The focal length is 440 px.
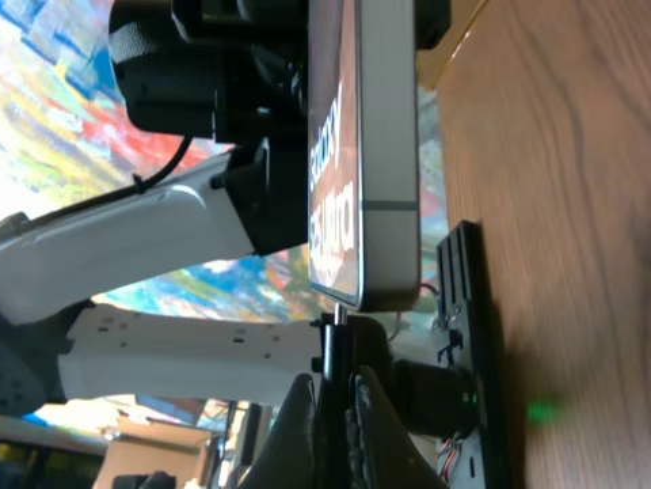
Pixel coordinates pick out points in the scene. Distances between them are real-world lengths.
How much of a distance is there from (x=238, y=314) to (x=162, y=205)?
133.2 cm

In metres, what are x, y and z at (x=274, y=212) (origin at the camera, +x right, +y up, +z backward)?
(-0.030, 0.019, -0.257)

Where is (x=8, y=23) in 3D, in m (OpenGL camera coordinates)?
(-0.564, 0.393, -0.769)

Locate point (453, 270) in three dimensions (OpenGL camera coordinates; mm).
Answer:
(142, -29, -491)

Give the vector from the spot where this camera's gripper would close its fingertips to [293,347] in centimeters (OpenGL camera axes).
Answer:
(-2.4, -4.6, -25.1)

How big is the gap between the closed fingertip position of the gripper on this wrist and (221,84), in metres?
0.19

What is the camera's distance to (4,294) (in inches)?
10.91

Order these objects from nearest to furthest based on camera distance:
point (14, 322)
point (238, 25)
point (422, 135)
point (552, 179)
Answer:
point (238, 25)
point (14, 322)
point (552, 179)
point (422, 135)

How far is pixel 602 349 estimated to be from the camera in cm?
30.1

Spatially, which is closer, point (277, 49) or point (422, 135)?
point (277, 49)

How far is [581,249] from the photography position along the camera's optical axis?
1.131 ft

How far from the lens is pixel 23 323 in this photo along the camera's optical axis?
0.949 ft

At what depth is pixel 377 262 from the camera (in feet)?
0.21

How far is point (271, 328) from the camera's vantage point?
0.36 meters

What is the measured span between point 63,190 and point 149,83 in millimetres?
1052

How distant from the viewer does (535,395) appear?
0.35m

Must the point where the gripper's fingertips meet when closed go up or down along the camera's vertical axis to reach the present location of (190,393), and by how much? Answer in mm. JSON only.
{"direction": "down", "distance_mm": 78}

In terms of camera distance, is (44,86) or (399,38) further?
(44,86)

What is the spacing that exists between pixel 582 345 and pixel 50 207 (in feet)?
4.12

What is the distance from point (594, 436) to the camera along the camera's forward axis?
0.29 metres

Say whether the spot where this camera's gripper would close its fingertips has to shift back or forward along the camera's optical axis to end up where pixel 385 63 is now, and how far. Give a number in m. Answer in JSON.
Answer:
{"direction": "back", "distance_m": 0.028}

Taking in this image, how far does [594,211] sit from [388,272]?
34.2cm

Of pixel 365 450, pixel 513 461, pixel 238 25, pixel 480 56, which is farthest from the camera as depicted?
pixel 480 56

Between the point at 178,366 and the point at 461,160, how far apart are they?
1.430ft

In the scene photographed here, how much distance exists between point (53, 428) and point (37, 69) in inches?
149.57

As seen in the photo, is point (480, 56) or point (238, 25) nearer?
point (238, 25)

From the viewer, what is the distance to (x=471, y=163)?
554 millimetres
